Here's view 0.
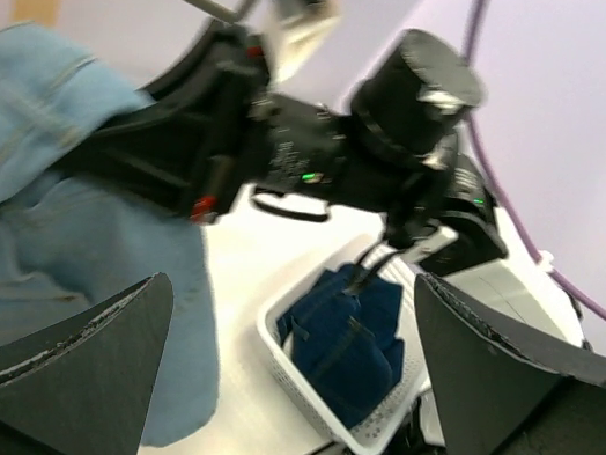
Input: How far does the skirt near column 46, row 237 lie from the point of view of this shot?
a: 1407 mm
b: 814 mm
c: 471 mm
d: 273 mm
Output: d
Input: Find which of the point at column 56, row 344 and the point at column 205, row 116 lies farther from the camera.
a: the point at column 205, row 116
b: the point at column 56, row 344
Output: a
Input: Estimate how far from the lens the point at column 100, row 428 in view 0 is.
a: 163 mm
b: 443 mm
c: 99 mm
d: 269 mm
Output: c
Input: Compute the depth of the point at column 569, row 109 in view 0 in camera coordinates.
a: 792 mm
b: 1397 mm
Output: a
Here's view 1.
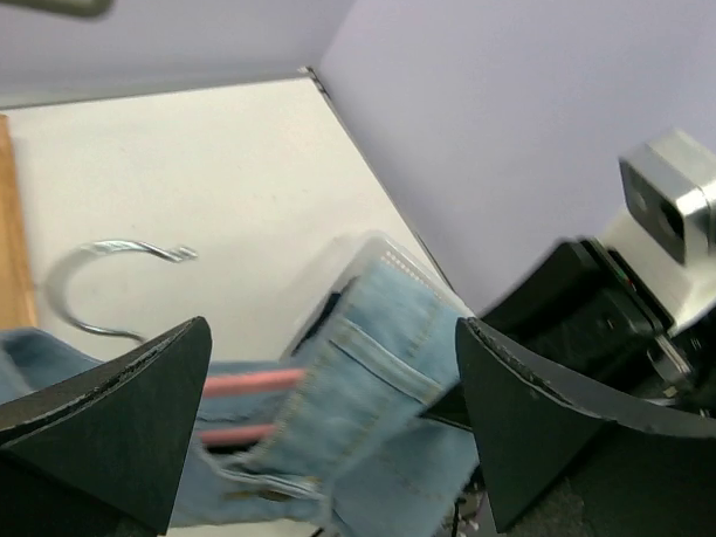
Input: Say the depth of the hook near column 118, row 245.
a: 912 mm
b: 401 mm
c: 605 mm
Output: c
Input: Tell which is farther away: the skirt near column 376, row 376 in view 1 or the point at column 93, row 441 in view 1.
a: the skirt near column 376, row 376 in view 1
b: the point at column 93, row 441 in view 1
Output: a
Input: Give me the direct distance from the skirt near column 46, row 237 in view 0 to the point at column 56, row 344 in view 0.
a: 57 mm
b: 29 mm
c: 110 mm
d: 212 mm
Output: d
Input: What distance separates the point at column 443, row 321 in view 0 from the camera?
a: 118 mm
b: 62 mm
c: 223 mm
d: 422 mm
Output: a
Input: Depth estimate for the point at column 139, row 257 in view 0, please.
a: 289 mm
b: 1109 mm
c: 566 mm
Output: a
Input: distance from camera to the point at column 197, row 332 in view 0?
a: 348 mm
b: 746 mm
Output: a
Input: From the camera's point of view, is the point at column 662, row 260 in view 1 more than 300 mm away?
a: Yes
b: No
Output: b
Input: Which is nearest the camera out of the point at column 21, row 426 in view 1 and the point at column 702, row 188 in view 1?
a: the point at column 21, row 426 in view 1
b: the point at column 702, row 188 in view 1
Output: a
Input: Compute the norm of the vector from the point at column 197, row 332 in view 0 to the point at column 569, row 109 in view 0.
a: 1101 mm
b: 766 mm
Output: b
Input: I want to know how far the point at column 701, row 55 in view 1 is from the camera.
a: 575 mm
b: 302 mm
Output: a
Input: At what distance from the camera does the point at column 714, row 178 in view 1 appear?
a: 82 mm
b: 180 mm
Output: b
